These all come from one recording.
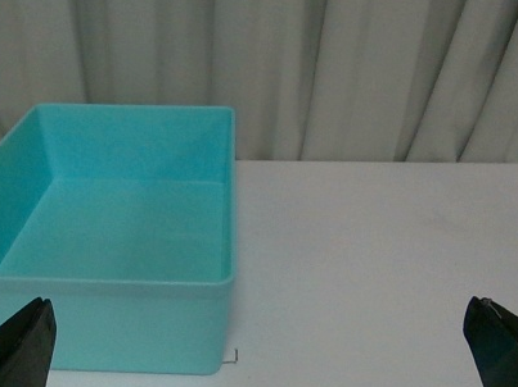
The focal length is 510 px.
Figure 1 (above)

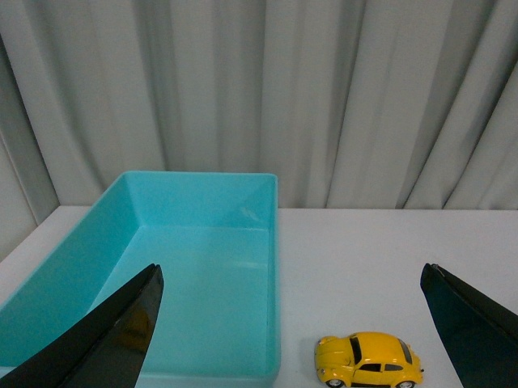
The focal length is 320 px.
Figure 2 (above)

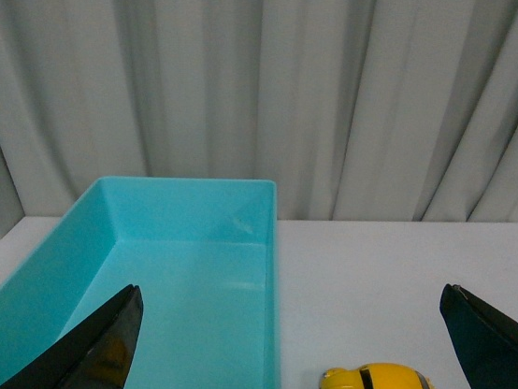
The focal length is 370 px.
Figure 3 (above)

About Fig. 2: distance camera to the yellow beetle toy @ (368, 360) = 30 cm.
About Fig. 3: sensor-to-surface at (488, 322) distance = 8 cm.
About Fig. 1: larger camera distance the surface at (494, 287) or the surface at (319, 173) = The surface at (319, 173).
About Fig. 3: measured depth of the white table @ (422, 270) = 51 cm.
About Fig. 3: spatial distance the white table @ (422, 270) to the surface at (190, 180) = 34 cm.
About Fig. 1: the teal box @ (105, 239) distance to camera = 53 cm.
